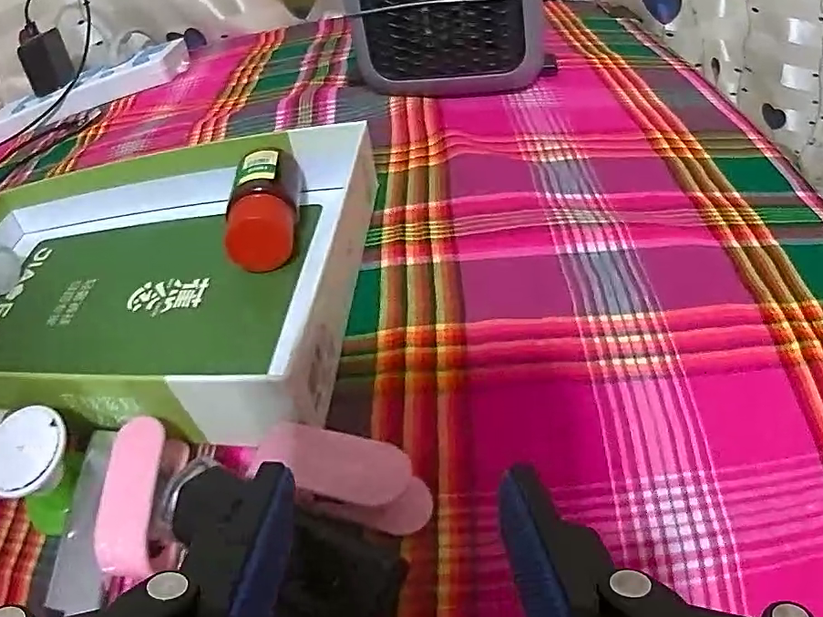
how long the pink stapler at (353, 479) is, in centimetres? Estimated 4.9 centimetres.
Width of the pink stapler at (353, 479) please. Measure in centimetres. Probably around 2.1 centimetres.
